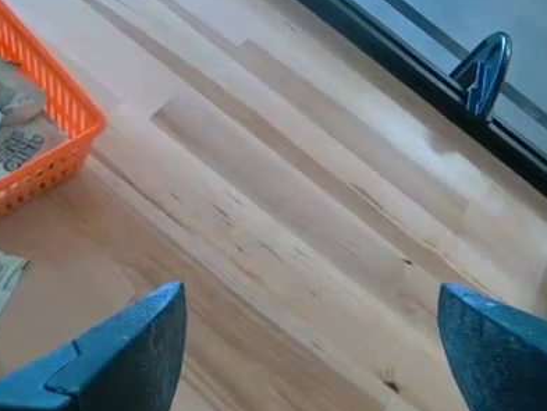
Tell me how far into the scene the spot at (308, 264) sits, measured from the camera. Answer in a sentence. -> Looking through the camera, the spot at (308, 264) is about 30.8 cm away.
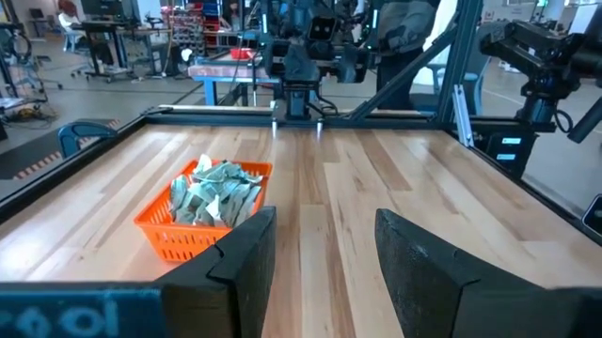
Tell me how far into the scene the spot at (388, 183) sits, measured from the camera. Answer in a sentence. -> Looking through the camera, the spot at (388, 183) is about 48.9 cm away.
